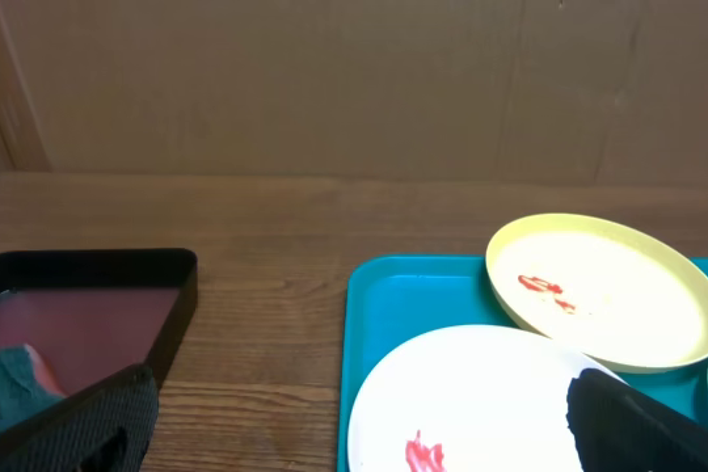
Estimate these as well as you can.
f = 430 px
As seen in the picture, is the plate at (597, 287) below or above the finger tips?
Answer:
The plate at (597, 287) appears above the finger tips in the picture.
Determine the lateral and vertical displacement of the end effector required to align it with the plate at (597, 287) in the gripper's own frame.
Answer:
You'd move 20.7 centimeters right and 13.4 centimeters down.
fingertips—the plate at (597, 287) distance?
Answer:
Close to 35.0 centimeters.
